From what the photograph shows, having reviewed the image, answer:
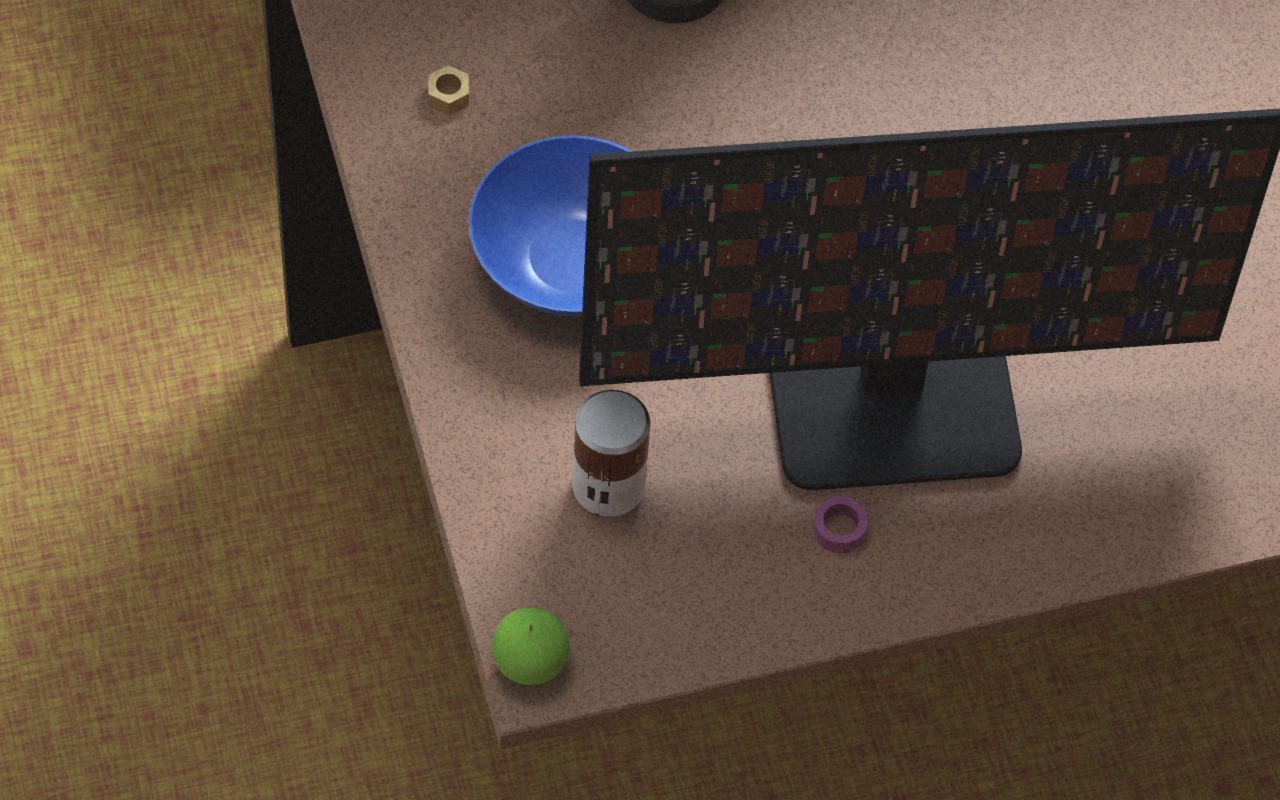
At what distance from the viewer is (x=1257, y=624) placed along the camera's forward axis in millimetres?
4456

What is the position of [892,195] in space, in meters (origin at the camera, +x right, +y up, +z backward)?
(0.212, 0.172, -3.294)

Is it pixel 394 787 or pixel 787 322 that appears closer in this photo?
pixel 787 322

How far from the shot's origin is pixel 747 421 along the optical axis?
141.46 inches

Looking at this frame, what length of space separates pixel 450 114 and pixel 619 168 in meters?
0.567

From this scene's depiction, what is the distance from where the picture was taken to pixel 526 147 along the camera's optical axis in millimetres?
3664

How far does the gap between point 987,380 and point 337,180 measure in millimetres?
988

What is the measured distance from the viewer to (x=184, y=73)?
4.786 m

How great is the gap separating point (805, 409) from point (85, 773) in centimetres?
112.1

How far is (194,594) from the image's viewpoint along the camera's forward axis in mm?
4426

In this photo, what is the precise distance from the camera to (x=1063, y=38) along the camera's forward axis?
150.57 inches

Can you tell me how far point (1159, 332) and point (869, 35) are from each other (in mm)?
474

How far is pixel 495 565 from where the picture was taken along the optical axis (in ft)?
11.509

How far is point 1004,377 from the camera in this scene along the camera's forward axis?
3.615m

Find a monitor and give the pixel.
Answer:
(915, 273)

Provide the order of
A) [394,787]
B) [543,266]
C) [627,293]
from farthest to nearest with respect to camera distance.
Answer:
[394,787]
[543,266]
[627,293]

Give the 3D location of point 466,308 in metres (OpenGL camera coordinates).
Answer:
(-0.161, 0.085, -3.643)

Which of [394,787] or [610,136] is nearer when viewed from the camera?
[610,136]
